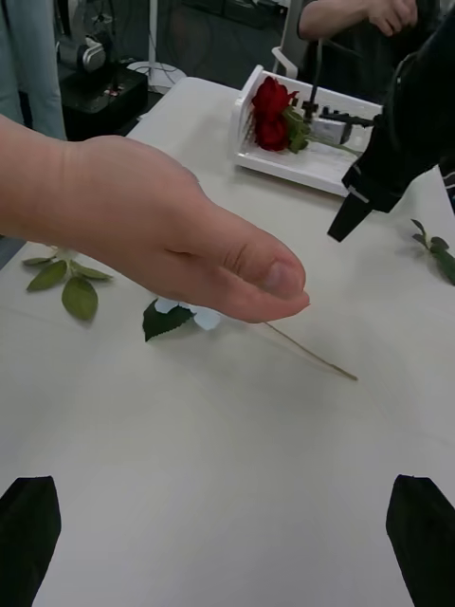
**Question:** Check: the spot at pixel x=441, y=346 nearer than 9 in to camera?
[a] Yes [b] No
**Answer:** [b]

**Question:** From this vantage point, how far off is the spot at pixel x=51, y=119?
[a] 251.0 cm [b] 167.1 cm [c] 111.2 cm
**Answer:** [b]

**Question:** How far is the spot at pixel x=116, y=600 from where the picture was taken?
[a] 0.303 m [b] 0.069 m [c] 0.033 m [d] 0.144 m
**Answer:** [a]

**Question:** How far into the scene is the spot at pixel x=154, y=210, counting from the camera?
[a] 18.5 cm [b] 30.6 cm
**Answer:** [a]

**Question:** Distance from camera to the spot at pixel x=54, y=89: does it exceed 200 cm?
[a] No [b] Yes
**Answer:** [a]

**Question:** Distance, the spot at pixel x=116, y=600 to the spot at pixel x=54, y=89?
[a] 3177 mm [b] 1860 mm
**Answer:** [b]

